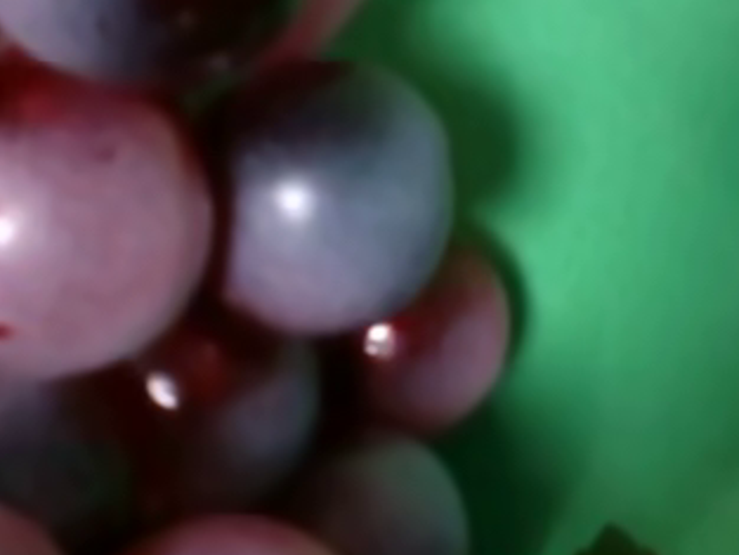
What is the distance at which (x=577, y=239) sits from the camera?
0.365ft

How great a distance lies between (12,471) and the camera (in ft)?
0.292

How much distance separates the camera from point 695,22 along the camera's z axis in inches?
4.21

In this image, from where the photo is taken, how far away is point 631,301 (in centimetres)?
11.3

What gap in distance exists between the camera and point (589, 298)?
11.3 cm

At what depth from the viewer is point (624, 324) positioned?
0.113 meters

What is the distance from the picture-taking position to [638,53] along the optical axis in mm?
107
